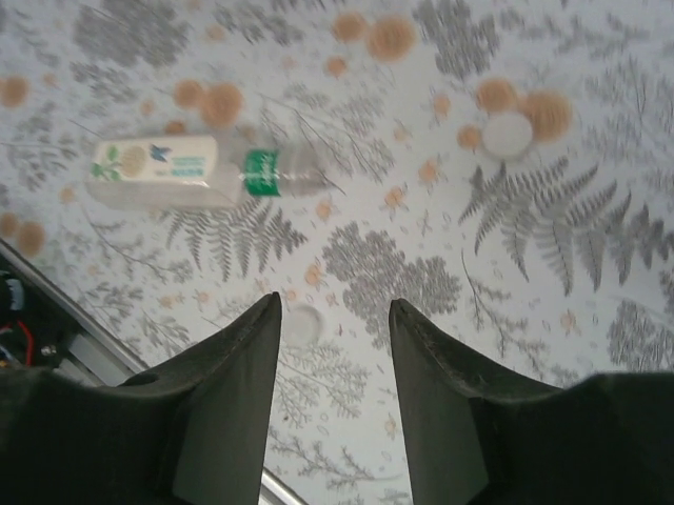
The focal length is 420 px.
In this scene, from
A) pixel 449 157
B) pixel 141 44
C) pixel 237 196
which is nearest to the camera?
pixel 449 157

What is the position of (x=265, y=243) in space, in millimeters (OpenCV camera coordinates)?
(-67, -7, 379)

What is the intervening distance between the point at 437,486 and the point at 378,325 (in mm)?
265

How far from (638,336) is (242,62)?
0.410m

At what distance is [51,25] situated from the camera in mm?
480

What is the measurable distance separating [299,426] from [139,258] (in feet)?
0.751

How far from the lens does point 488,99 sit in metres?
0.337

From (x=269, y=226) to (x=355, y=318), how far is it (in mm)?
115

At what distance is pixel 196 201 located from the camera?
375mm

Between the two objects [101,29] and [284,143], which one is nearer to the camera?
[284,143]

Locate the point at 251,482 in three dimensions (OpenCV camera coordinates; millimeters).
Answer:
(-21, 56, 100)

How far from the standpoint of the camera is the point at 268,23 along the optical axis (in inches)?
15.77

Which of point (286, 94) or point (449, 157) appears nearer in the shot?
point (449, 157)

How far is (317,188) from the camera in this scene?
371 millimetres

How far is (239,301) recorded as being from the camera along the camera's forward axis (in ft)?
1.251

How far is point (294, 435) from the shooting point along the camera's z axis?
0.355 metres

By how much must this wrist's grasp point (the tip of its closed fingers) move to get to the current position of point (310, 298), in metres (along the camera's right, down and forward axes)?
(-0.024, 0.022, 0.214)

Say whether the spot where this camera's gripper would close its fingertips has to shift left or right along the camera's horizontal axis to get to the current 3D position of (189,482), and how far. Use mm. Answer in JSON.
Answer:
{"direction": "left", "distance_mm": 22}

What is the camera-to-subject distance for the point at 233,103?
1.321 ft

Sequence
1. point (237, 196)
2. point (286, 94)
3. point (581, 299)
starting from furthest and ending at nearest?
1. point (286, 94)
2. point (237, 196)
3. point (581, 299)

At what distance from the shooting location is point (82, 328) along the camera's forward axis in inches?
16.89

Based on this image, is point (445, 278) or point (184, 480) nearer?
point (184, 480)

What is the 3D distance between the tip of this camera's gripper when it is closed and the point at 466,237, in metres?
0.213

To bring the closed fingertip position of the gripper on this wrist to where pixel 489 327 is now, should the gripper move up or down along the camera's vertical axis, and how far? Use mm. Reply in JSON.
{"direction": "down", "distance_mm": 41}

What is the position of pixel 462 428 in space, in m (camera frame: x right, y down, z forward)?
(0.018, 0.026, 0.061)

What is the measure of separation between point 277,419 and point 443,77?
0.327 m

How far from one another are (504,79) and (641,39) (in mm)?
99
